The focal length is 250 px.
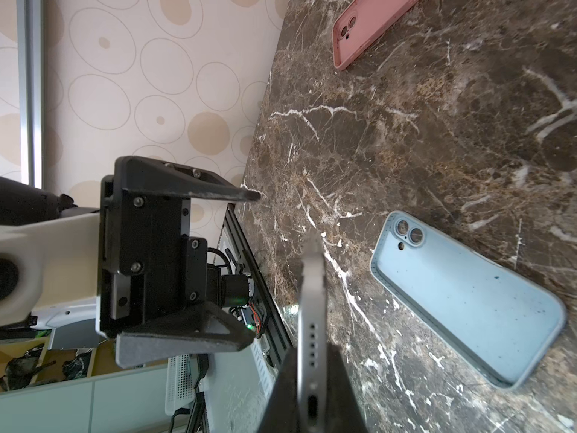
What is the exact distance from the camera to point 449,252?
207mm

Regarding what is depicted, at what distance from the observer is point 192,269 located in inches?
8.19

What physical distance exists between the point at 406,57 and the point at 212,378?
851mm

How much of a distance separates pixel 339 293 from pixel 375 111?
22.1 cm

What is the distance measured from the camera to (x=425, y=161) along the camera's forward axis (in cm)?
23.8

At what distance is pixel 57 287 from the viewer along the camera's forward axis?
161mm

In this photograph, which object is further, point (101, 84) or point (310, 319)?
point (101, 84)

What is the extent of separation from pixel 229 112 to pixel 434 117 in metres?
0.564

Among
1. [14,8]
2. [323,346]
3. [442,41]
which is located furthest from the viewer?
[14,8]

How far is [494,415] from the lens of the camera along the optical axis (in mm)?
169

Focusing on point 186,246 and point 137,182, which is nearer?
point 137,182

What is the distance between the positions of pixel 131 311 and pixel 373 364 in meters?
0.235

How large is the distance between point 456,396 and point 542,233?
137 mm

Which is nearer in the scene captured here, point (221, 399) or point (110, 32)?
point (110, 32)

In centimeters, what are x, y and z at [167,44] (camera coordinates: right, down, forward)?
(-25.8, -35.1, 57.9)

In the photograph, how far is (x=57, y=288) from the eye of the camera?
0.161m

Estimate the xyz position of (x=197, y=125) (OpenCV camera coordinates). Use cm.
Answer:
(-22.9, -21.6, 67.3)

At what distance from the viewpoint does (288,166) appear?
1.598 ft

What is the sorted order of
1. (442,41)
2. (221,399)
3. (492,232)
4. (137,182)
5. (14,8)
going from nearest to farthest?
(137,182), (492,232), (442,41), (14,8), (221,399)

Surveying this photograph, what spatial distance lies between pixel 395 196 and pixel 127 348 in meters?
0.254

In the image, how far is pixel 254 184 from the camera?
24.94 inches

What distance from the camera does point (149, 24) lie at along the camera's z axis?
0.556 metres

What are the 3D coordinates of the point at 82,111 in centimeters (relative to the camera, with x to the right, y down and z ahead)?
(-43.1, -20.9, 58.3)
